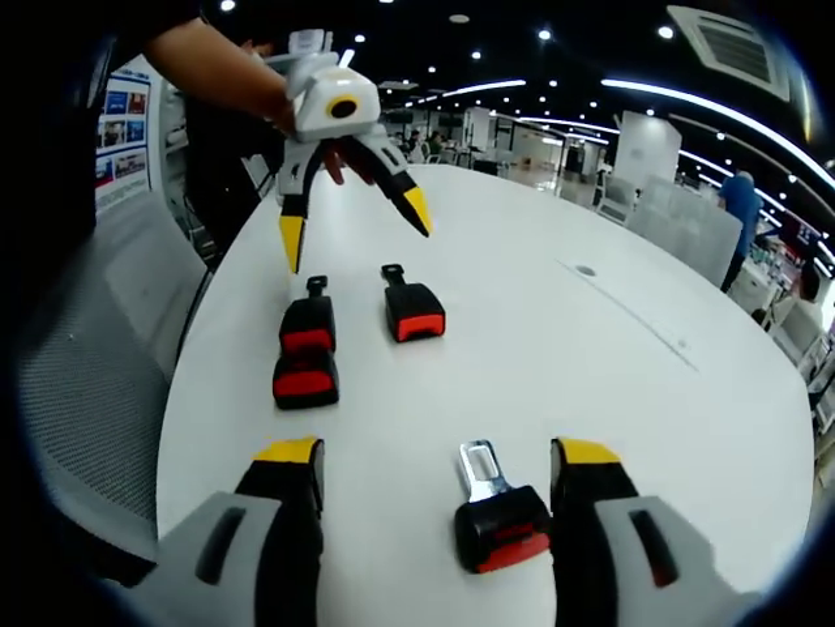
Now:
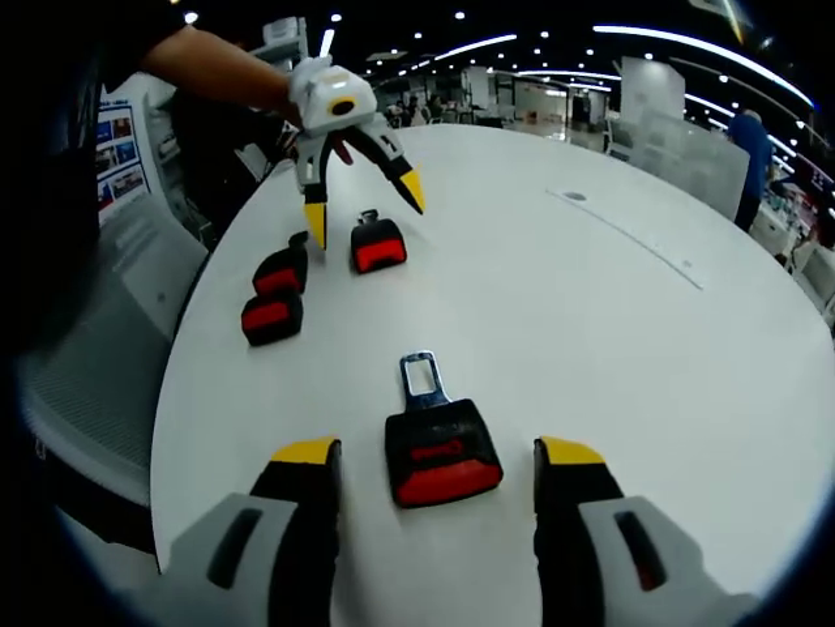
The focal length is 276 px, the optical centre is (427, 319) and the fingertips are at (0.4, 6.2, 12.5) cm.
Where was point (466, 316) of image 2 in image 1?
[507, 400]
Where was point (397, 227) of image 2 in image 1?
[436, 298]
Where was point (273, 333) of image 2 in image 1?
[309, 401]
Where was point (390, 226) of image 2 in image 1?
[429, 296]
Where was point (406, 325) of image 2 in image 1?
[453, 408]
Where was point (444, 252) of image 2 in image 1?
[472, 324]
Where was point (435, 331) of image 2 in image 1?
[481, 413]
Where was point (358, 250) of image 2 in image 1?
[400, 320]
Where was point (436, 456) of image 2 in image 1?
[511, 536]
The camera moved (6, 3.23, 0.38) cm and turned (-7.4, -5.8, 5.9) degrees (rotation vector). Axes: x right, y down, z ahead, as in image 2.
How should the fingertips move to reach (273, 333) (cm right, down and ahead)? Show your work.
Same point in image 1: (309, 401)
Lens distortion: too large to triangulate
Estimated depth: about 19.0 cm
Right of the camera: about -12.0 cm
Down from the camera: about 1.1 cm
From the fingertips = (right, down, depth) - fingertips = (-12.0, 1.1, 19.0) - (0.4, 6.2, 12.5) = (-12.4, -5.1, 6.5) cm
Would closing now pinch that exact spot? no
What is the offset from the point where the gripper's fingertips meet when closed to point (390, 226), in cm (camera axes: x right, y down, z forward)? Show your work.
Same point in image 1: (429, 296)
Lens distortion: small
With the camera's turn undone = (429, 296) rotated by (7.4, 5.8, -5.9) degrees = (453, 258)
Parallax in x = 453 - 390 = 63 px
Pixels from centre = 453 - 427 = 26 px
Depth = (focal length * move right - pixels from centre * move ahead) / parallax = (276 * 6 - 26 * 0.38) / 63 = (1656 - 9.88) / 63 = 1646.12 / 63 = 26.1 cm
Right of the camera: about -3.7 cm
Down from the camera: about -9.3 cm
From the fingertips = (right, down, depth) - fingertips = (-3.7, -9.3, 26.1) - (0.4, 6.2, 12.5) = (-4.1, -15.5, 13.6) cm
Would closing now pinch that exact spot? no
